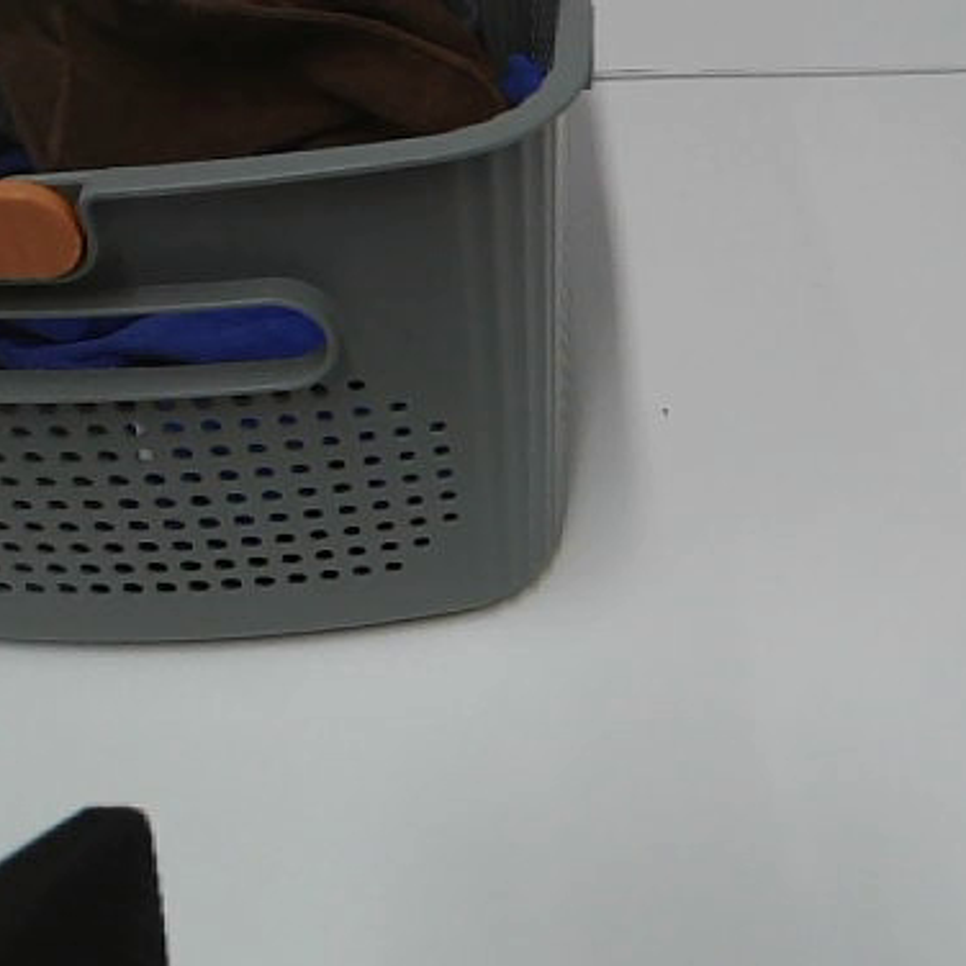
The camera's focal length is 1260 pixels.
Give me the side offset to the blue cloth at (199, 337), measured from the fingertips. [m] Just about 0.11 meters to the left.
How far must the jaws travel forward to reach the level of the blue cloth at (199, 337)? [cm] It's 24 centimeters.
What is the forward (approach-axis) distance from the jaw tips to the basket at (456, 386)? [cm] The basket at (456, 386) is 26 centimeters ahead.
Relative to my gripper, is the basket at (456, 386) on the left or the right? left
